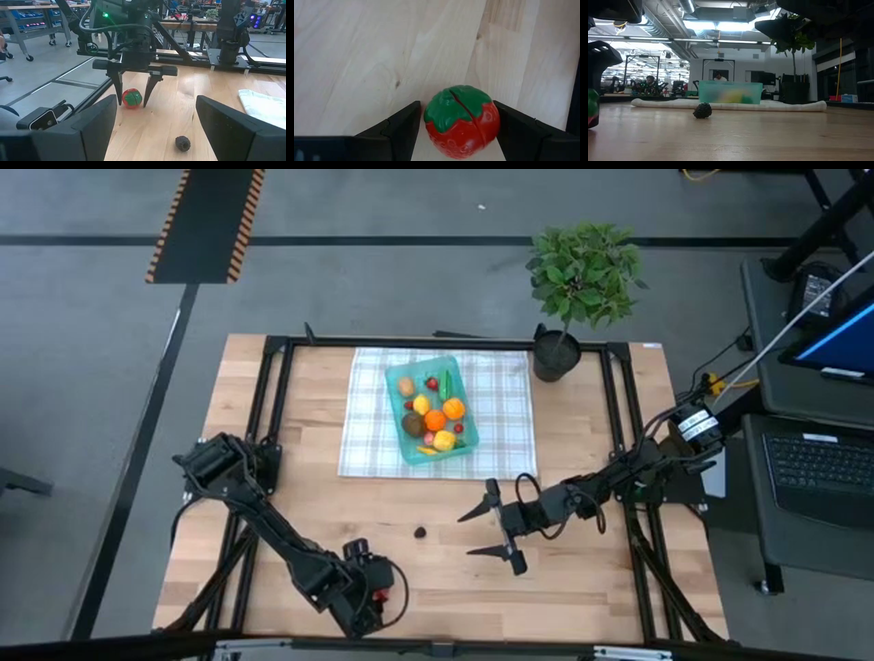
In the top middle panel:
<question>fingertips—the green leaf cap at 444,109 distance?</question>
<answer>Around 1 inch to the green leaf cap at 444,109.</answer>
